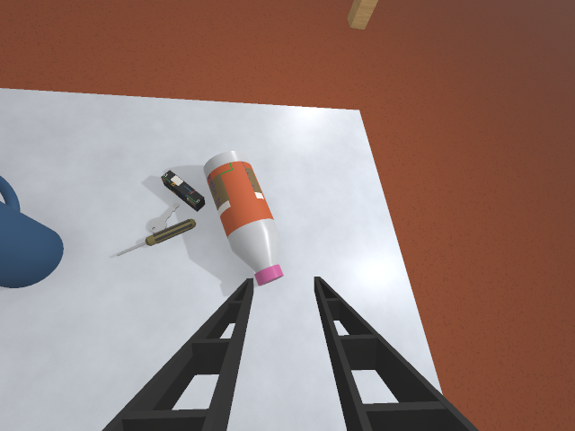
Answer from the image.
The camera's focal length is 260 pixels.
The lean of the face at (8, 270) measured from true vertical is 0°.
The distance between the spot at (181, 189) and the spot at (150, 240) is 0.07 m.
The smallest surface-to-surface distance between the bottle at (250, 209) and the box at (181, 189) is 0.01 m.
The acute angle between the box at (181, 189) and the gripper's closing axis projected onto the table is 38°.
